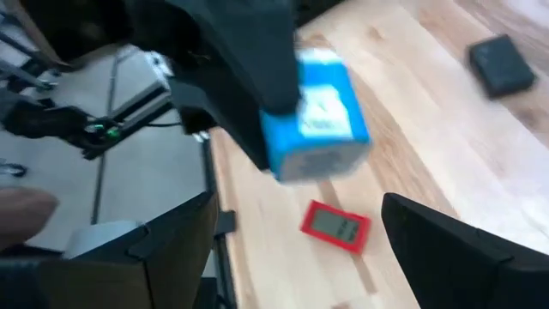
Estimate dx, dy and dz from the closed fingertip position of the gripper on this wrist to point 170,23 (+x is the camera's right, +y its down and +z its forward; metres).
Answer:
(-0.062, -0.083, 0.026)

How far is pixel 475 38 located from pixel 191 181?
153.4 cm

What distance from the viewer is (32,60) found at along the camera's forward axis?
2.952m

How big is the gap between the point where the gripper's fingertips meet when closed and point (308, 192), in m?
0.210

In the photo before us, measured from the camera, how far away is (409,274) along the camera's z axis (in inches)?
3.50

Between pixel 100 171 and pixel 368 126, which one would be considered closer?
pixel 368 126

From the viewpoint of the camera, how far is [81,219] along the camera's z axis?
6.438ft

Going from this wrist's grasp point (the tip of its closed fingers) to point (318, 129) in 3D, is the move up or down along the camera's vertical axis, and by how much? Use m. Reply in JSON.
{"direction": "up", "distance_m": 0.026}

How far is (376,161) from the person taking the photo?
0.969 ft

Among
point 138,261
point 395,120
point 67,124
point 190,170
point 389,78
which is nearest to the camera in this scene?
point 138,261

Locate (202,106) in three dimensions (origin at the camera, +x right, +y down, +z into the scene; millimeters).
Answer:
(-36, -25, 140)

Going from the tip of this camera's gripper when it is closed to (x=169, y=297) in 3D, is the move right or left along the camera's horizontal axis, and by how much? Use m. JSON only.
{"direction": "left", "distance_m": 0.037}

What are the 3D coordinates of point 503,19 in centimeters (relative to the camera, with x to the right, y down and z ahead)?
(24.7, -14.6, 29.8)

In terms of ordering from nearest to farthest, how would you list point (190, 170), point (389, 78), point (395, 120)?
point (395, 120), point (389, 78), point (190, 170)

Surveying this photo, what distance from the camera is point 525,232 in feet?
0.711

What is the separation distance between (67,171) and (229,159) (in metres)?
2.593

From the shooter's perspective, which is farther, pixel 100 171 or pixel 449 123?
pixel 100 171

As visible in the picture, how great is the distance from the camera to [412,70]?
0.322 metres

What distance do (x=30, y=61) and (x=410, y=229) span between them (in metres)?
4.018

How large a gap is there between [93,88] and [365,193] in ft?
10.725

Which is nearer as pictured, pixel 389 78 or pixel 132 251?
pixel 132 251

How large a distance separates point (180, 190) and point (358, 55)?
148.4cm

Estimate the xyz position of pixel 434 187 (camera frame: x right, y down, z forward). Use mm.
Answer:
(149, 30, 260)

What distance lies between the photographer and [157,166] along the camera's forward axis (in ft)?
6.043

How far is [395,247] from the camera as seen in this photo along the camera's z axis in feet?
0.319

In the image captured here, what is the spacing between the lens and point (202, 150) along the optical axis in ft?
1.395
